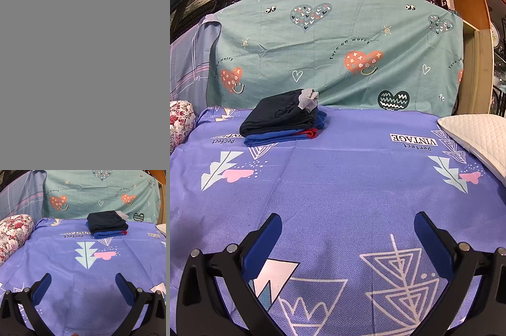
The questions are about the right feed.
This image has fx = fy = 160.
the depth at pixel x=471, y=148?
0.373 m
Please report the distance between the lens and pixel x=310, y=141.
0.422 m
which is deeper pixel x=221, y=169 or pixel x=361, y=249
pixel x=221, y=169
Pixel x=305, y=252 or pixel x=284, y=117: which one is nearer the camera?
pixel x=305, y=252
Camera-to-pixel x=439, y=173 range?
0.343 m
